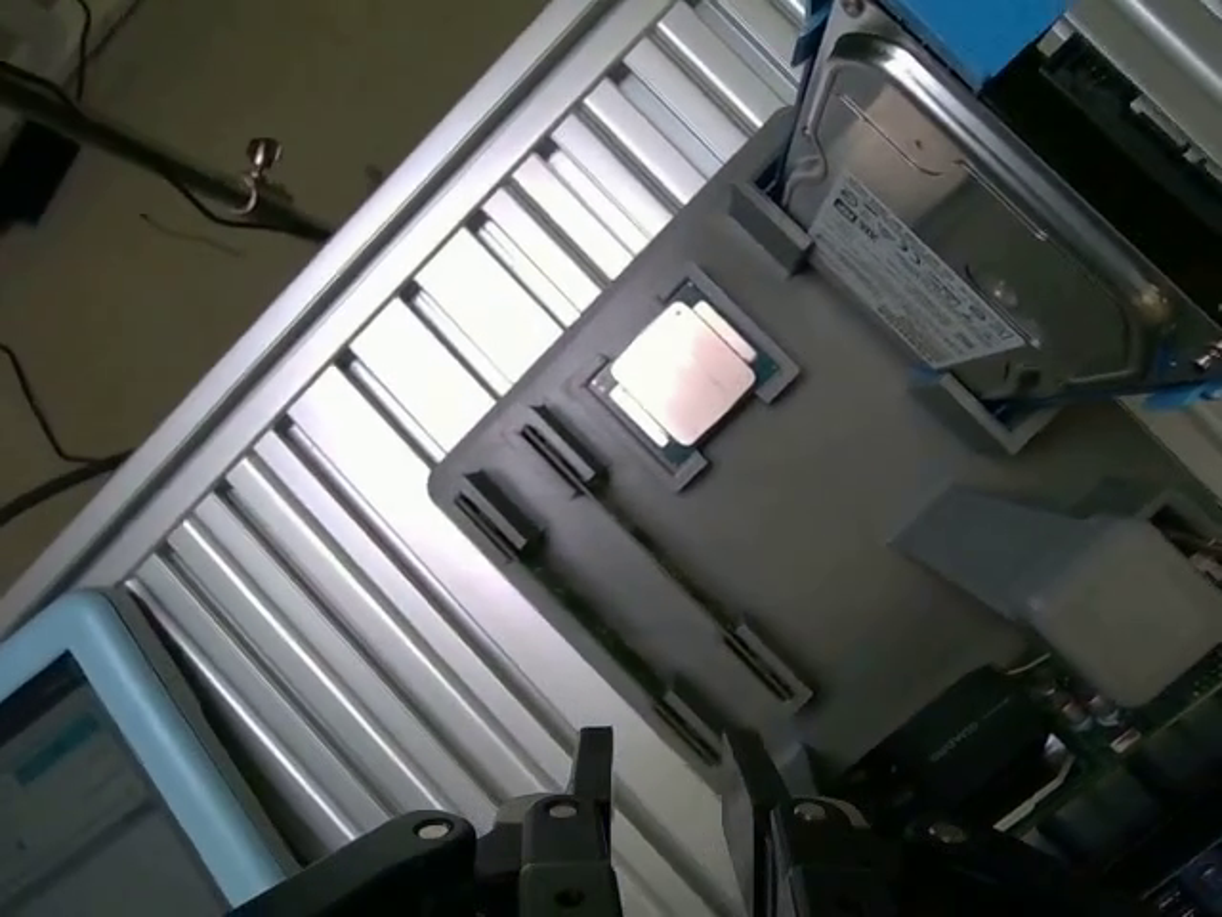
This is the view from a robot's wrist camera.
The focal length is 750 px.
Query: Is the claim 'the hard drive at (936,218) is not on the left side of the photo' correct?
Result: yes
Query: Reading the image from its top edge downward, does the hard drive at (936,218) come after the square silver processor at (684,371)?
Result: no
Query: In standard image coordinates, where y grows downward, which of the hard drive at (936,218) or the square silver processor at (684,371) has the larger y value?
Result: the square silver processor
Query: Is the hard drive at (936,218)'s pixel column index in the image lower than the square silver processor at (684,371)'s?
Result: no
